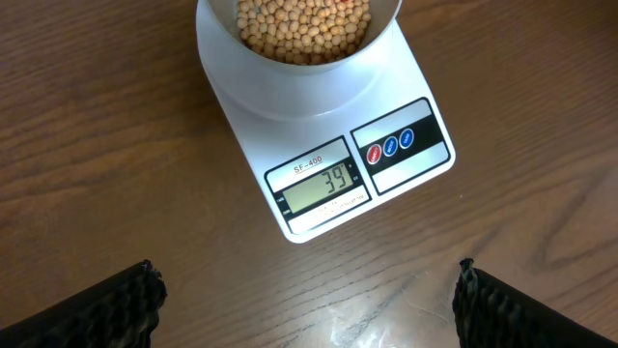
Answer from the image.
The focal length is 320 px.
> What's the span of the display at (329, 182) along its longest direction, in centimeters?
Approximately 5.1 centimeters.
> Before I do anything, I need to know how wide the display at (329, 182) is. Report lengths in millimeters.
18 millimeters or so.
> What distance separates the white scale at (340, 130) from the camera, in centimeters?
Looks like 23.9 centimeters.
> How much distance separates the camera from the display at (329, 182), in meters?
About 0.241 meters.
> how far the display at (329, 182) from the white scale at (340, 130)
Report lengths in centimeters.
I'd say 4.0 centimeters.
